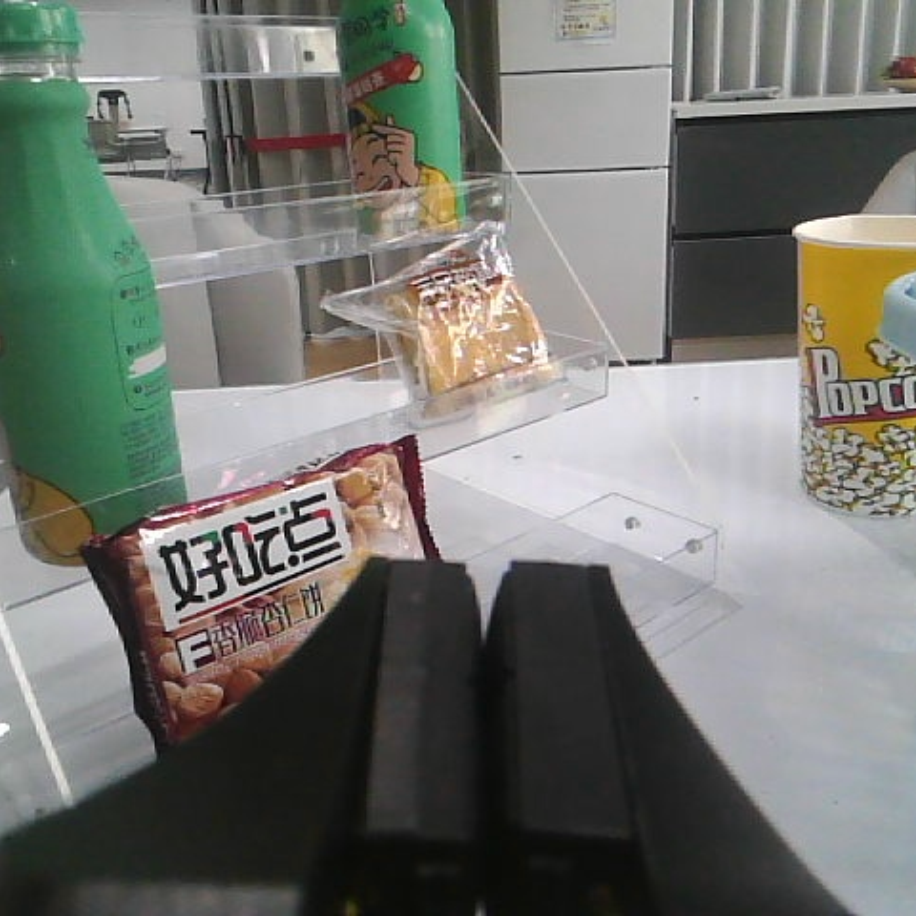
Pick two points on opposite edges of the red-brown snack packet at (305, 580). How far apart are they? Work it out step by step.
Physical span ≈ 13.0 cm
Endpoints: (125, 642), (430, 538)
Span in pixels = √((430 - 125)² + (642 - 538)²) = 322 px
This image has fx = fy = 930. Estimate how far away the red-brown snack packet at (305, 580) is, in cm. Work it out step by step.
Distance = focal length · physical span / span in pixels = 930 · 13.0 / 322 = 37.5 cm
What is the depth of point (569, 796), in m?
0.07
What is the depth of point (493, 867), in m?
0.07
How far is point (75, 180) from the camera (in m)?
0.34
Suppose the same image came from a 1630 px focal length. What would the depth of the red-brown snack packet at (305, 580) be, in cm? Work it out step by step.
Distance = focal length · physical span / span in pixels = 1630 · 13.0 / 322 = 65.8 cm
